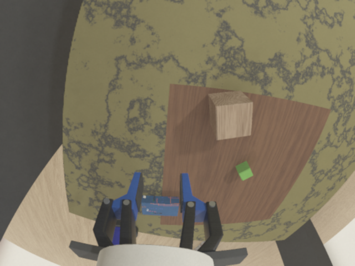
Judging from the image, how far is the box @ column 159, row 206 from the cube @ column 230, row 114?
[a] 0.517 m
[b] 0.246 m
[b]
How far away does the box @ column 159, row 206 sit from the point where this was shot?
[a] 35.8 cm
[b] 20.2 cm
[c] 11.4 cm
[a]
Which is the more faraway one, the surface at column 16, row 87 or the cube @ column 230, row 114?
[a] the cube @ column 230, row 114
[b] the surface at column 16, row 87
[b]
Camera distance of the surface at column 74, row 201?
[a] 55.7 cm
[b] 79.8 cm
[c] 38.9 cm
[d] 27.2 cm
[c]
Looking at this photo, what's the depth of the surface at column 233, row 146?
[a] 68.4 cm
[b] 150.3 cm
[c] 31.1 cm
[c]
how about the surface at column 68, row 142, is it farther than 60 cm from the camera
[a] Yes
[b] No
[b]
